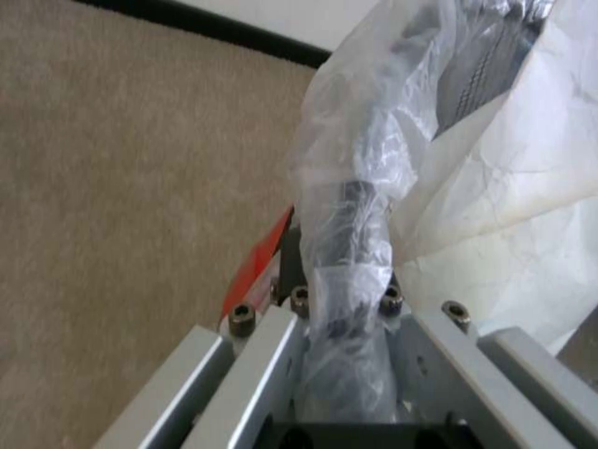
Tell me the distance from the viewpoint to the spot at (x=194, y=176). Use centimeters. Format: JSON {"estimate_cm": 55.9}
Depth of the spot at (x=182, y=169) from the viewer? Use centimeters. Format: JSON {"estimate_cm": 55.5}
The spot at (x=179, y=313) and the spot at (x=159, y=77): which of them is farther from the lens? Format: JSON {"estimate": "spot at (x=159, y=77)"}
